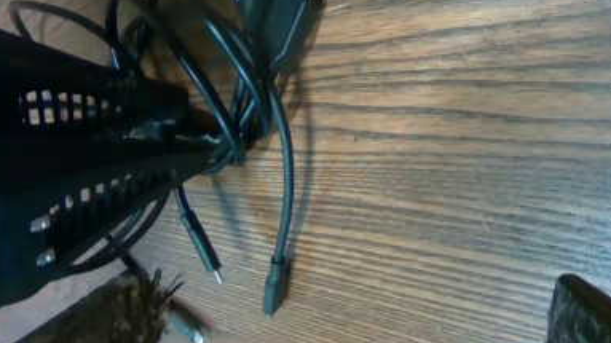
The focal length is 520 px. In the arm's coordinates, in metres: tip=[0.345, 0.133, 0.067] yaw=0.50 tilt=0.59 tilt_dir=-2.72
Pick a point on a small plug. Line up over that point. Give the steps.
Small plug: pixel (276, 284)
Where the gripper would land: (507, 146)
Offset right in the image ≈ -0.099 m
Offset up in the image ≈ -0.098 m
Image right, in the arm's axes = (cos(yaw), sin(yaw)) = (cos(0.50), sin(0.50)) = (0.878, 0.479)
Image up, in the arm's axes = (-sin(yaw), cos(yaw)) = (-0.479, 0.878)
Move = offset right * image right + offset up * image up = -0.099 * (0.878, 0.479) + (-0.098) * (-0.479, 0.878) = (-0.040, -0.133) m
New position = tip + move = (0.345, 0.133) + (-0.040, -0.133) = (0.305, 0.000) m
Length of the move = sqrt((-0.040)^2 + (-0.133)^2) = 0.139 m
Already lined up (within 0.02 m)? 0.139 >= 0.02, so no
